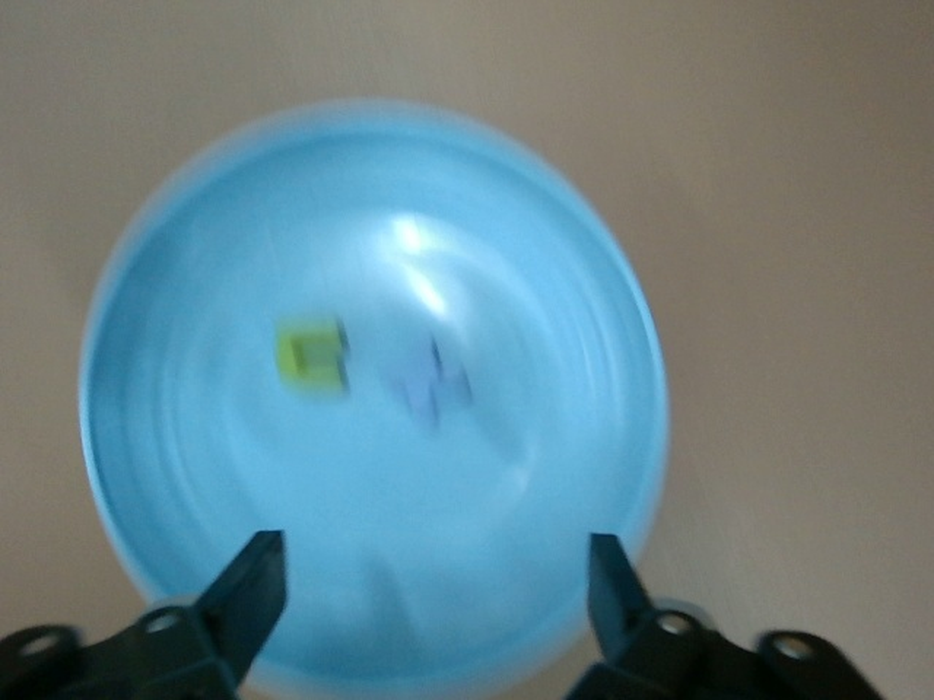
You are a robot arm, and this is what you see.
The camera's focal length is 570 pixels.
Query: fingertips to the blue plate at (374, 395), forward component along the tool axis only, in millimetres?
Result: 48
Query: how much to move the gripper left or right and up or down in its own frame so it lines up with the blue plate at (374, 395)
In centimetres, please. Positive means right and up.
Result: -2.5, 4.4
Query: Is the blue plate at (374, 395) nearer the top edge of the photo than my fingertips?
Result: yes
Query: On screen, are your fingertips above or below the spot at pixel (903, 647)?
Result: above
